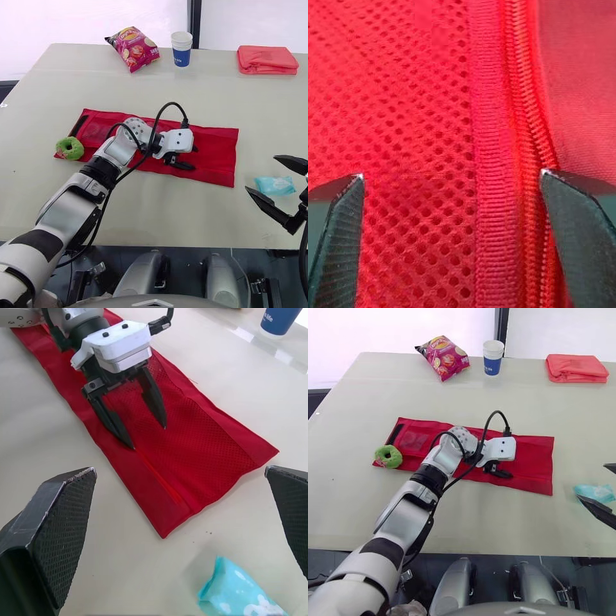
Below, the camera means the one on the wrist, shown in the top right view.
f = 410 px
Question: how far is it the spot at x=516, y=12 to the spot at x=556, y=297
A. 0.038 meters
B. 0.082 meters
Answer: B

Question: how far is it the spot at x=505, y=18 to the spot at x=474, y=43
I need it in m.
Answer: 0.012 meters

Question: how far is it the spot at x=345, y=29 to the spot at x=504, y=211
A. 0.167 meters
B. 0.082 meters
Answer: B

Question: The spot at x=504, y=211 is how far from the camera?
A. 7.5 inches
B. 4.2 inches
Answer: B

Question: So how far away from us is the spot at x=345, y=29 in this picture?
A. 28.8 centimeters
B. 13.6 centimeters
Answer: B

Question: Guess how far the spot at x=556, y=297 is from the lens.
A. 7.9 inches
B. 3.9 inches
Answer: B

